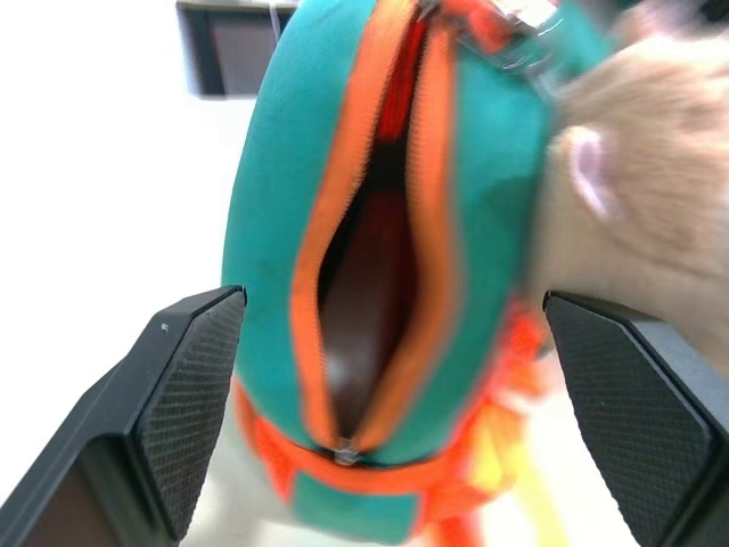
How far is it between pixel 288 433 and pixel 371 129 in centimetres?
9.0

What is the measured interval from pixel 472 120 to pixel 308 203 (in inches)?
1.68

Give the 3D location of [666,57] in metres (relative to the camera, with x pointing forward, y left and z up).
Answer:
(0.091, -0.063, 0.045)

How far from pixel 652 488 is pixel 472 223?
0.196ft

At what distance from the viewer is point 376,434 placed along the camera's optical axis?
0.123 metres

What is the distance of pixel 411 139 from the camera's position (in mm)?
101

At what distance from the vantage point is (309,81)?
0.345 ft

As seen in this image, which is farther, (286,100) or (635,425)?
(286,100)

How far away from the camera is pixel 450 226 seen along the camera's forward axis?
0.103 meters

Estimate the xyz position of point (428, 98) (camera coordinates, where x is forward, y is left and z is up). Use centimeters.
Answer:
(9.9, -1.4, 3.9)

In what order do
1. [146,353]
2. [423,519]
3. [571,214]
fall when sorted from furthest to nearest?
1. [423,519]
2. [571,214]
3. [146,353]

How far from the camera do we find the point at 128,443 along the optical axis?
0.058 m

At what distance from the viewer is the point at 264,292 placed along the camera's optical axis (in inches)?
4.52

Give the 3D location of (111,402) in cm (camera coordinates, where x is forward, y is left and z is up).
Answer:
(6.1, 3.5, -1.7)

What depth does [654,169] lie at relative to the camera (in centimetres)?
8.5

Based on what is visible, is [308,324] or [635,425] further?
[308,324]

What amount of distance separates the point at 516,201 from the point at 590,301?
0.027 m

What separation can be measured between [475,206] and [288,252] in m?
0.047

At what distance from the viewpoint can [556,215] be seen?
9.7cm

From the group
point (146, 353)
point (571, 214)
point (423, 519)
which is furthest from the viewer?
point (423, 519)

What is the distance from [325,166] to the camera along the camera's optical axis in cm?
10.7

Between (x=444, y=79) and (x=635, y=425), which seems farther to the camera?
(x=444, y=79)

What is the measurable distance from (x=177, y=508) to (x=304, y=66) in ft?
0.310
